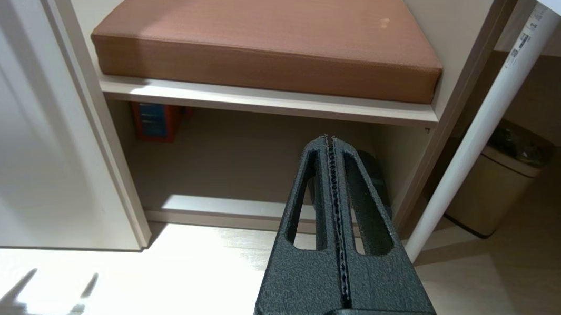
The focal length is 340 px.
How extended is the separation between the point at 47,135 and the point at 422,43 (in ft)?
2.463

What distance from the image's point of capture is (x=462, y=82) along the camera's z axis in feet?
1.962

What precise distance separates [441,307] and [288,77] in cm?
65.1

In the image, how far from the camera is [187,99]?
2.159 feet

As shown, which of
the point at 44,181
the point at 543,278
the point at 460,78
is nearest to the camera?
the point at 460,78

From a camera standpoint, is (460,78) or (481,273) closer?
(460,78)

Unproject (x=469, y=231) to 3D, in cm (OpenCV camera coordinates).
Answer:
(54.6, 21.3, 95.6)

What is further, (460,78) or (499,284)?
(499,284)

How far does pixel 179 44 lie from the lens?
0.649 meters

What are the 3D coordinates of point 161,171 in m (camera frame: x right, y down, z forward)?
(-0.345, 0.042, 1.007)

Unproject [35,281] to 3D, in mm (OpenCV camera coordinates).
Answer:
(-571, 289, 808)

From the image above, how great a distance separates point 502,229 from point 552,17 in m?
0.721

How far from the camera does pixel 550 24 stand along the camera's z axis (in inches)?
17.41

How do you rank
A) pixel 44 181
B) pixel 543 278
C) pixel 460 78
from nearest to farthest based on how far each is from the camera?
pixel 460 78 < pixel 44 181 < pixel 543 278

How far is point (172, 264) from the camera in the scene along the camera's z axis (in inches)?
33.64

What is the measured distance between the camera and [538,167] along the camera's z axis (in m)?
0.759

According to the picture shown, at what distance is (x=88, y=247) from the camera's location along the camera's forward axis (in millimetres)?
870

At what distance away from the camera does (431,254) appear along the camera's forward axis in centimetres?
89.8

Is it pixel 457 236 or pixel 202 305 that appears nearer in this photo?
pixel 202 305

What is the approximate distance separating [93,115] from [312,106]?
394 millimetres

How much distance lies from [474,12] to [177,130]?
2.915 ft

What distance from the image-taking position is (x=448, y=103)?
24.79 inches

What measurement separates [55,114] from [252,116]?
2.188 feet
